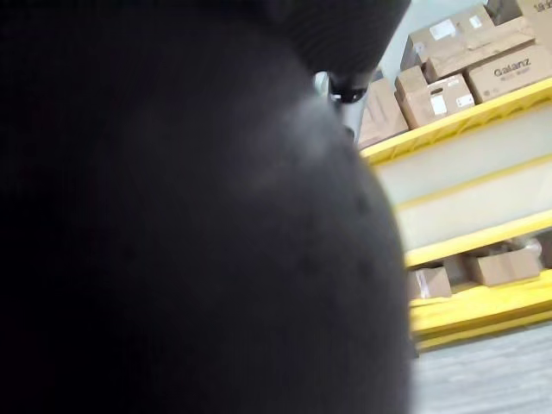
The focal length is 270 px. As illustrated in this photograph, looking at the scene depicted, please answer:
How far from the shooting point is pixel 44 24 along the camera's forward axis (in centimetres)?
6.1

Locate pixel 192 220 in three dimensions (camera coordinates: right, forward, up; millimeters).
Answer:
(-18, 69, 0)

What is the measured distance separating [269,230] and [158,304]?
0.031 metres

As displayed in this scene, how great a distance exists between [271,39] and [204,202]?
0.041m

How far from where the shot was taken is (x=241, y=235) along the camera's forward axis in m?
0.072

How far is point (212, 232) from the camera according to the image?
0.229 feet

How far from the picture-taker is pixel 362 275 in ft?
0.237

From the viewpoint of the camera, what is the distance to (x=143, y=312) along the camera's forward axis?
61 millimetres

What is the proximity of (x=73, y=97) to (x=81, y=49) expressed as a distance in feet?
0.038

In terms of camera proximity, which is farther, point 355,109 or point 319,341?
point 355,109

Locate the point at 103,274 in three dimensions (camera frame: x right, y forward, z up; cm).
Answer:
(-3.6, 6.1, -1.2)

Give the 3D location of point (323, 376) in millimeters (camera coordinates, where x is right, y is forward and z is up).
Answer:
(14, 62, -36)

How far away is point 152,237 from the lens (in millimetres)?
63

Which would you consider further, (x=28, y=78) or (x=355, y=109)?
(x=355, y=109)

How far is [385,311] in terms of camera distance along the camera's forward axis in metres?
0.074

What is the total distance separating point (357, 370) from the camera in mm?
68

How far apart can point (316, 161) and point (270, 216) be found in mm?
19

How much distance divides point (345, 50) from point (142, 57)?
0.162ft

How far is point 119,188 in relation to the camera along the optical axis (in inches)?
2.55

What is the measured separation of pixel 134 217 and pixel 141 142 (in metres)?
0.017

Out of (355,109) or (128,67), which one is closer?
(128,67)
